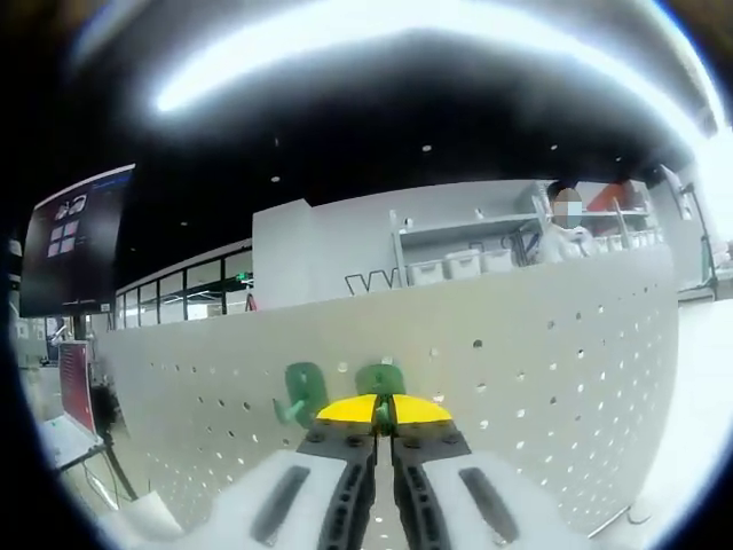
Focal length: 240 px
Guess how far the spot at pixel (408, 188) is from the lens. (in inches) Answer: ~112.4in
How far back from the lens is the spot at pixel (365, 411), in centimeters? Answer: ~10.9cm
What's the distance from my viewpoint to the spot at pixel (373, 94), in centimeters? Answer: ~150.1cm
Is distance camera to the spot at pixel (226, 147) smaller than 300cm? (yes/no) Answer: yes
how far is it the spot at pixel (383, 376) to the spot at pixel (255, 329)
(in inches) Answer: ~3.3in
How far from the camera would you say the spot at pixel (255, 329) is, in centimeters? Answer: ~13.8cm
